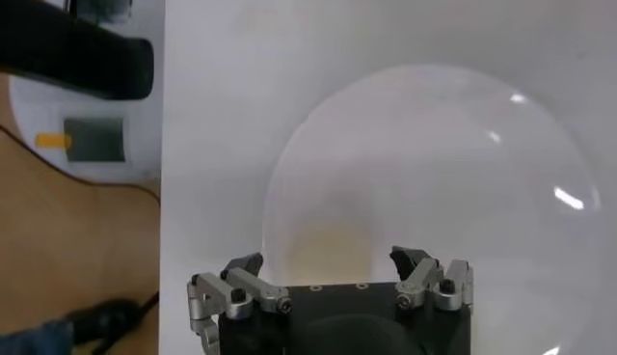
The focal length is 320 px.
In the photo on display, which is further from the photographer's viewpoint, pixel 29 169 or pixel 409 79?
pixel 29 169

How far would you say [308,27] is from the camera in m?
0.343

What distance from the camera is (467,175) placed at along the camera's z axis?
1.057ft

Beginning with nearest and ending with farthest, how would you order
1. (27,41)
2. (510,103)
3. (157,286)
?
1. (510,103)
2. (27,41)
3. (157,286)

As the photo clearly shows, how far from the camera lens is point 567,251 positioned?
0.314 m

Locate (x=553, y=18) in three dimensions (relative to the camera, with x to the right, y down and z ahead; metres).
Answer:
(0.264, -0.179, 0.341)

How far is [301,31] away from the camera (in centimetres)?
34.3

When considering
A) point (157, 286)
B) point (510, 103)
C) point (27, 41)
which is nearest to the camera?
point (510, 103)

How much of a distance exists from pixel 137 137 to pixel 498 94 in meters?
0.808

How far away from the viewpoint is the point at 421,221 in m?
0.322

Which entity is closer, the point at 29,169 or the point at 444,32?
the point at 444,32

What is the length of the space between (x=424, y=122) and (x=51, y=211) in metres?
1.160

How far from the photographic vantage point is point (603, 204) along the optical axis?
12.68 inches

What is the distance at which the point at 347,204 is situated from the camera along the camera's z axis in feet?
1.059

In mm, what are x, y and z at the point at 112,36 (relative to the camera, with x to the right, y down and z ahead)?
(-481, -356, 760)

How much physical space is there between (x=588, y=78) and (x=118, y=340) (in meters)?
1.216

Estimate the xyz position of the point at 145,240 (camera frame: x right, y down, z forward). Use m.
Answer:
(-0.517, 0.178, 0.984)

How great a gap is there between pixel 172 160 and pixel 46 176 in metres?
0.960

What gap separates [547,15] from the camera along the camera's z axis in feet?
1.121

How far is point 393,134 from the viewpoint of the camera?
322 millimetres

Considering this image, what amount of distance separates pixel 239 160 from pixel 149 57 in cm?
67.0

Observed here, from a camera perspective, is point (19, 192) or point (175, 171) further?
point (19, 192)

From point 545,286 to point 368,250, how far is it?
0.584ft
